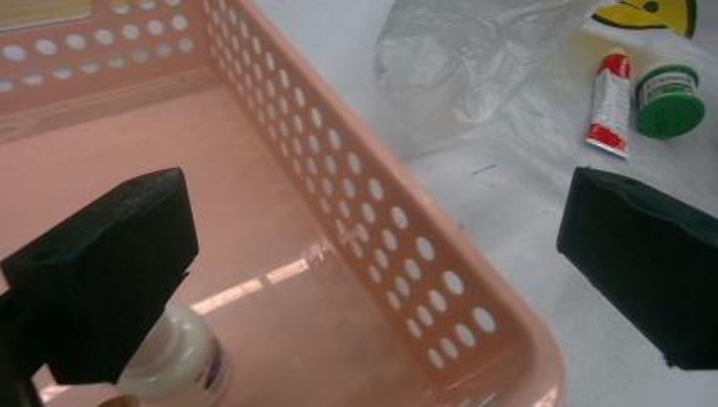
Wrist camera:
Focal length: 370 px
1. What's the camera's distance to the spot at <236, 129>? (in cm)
24.1 centimeters
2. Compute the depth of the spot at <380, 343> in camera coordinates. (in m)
0.176 meters
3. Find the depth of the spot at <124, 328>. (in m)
0.062 meters
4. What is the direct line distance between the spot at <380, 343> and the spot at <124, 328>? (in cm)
13.2 centimeters
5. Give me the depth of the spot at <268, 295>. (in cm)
18.3 centimeters
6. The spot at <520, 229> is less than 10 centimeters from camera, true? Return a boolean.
false
